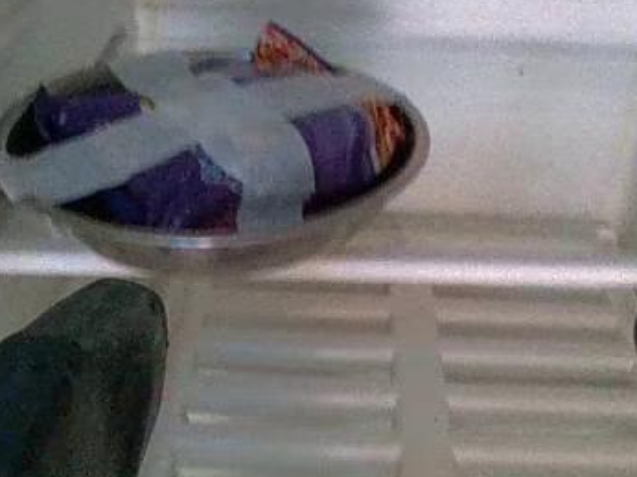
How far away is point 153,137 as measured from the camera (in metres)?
0.265

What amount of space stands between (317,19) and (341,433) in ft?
0.801

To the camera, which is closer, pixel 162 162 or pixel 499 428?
pixel 162 162

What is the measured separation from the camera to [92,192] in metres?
0.245

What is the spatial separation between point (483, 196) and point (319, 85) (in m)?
0.242

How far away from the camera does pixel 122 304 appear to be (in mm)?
92

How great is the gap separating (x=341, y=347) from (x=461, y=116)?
170mm

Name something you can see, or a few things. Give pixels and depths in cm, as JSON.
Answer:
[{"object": "bowl", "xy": [210, 245], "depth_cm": 23.6}]

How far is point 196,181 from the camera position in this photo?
0.812 ft

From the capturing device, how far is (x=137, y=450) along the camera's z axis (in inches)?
3.54

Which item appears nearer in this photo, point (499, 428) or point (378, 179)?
point (378, 179)

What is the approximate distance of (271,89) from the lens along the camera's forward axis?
298 millimetres

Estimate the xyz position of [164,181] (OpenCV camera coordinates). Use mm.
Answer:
(-51, -19, 247)

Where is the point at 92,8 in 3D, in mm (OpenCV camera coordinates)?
(-119, -121, 398)

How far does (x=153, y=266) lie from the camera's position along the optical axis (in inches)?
9.45

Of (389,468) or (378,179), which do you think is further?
(389,468)

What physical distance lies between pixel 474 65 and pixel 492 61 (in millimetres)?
11

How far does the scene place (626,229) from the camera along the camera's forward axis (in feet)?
1.679
